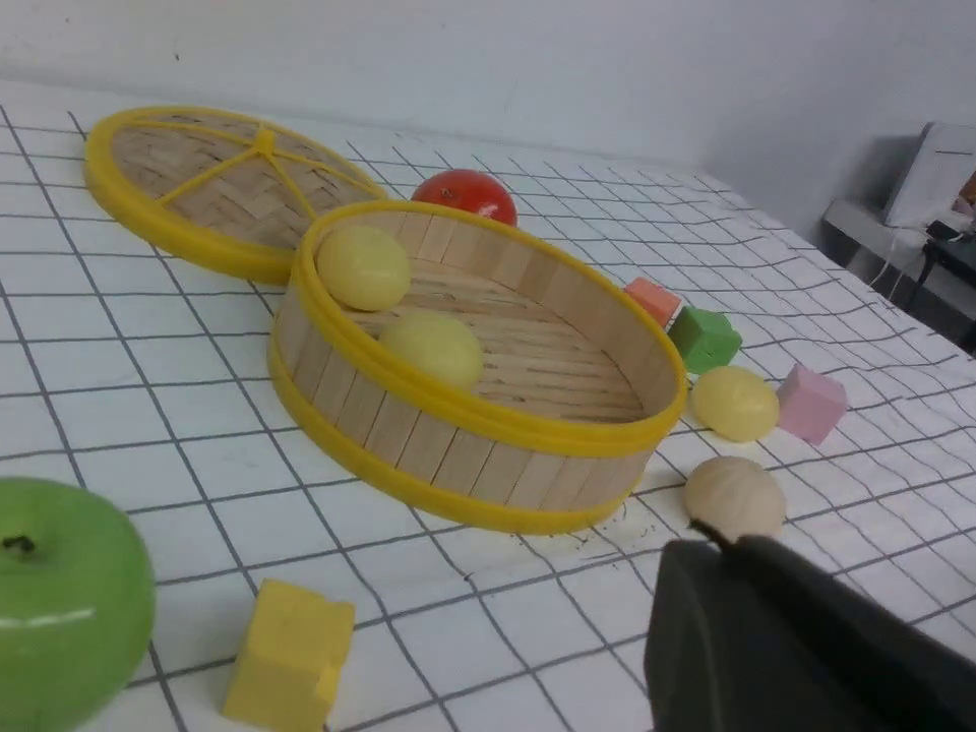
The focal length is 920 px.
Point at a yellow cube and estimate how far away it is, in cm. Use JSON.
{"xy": [291, 659], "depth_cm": 29.7}
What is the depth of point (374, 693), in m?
0.339
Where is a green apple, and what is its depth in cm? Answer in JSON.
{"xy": [15, 581], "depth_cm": 24.8}
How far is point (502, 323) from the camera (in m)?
0.566
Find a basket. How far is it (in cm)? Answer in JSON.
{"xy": [516, 459], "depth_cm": 41.3}
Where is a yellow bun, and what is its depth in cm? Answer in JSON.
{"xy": [363, 267], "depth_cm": 50.9}
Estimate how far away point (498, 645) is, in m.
0.380
